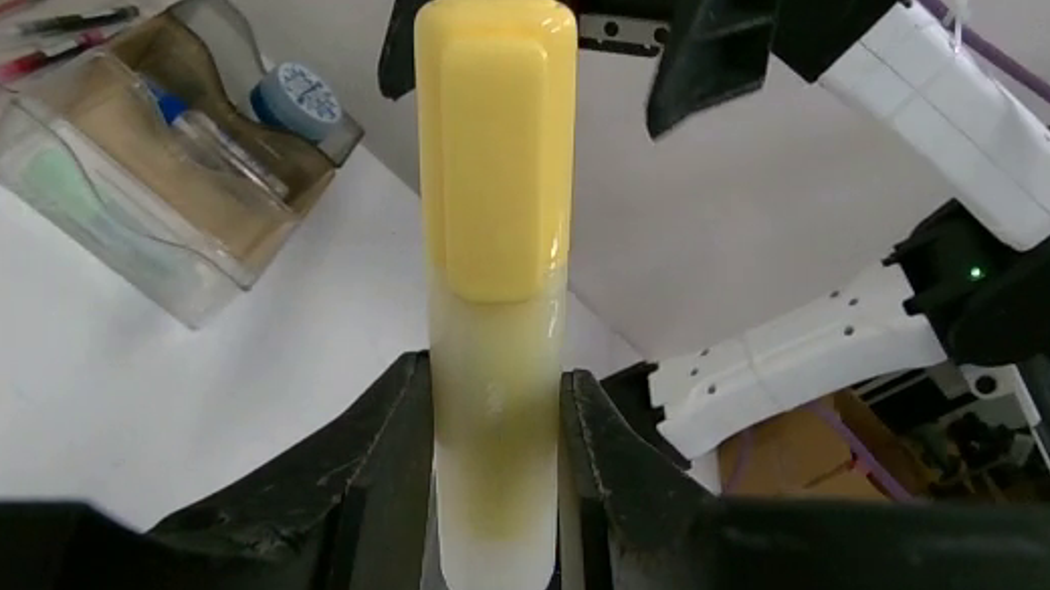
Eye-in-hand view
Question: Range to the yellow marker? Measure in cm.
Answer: 10.8 centimeters.

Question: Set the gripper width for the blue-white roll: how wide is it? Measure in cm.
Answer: 6.1 centimeters.

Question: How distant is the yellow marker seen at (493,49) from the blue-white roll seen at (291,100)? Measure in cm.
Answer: 51.5 centimeters.

